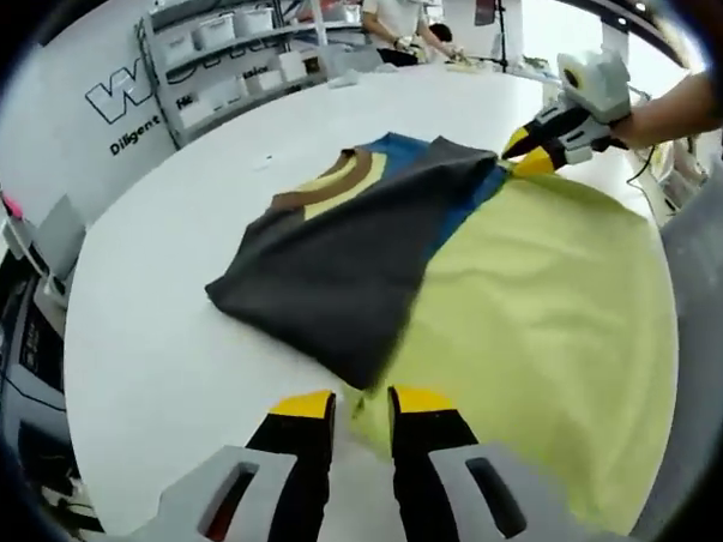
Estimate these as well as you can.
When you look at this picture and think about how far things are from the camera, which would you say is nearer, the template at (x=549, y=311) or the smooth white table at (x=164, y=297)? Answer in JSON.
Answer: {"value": "template"}
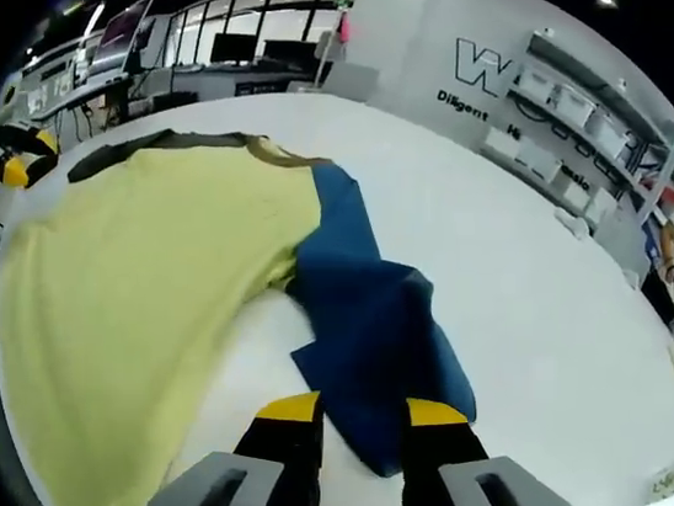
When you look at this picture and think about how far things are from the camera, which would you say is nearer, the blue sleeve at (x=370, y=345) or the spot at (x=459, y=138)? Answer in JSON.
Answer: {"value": "blue sleeve at (x=370, y=345)"}
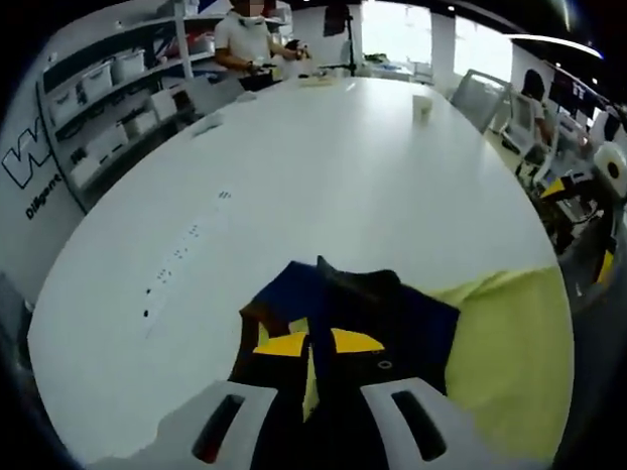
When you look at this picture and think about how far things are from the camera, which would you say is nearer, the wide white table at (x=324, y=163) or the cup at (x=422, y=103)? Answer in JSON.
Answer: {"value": "wide white table"}
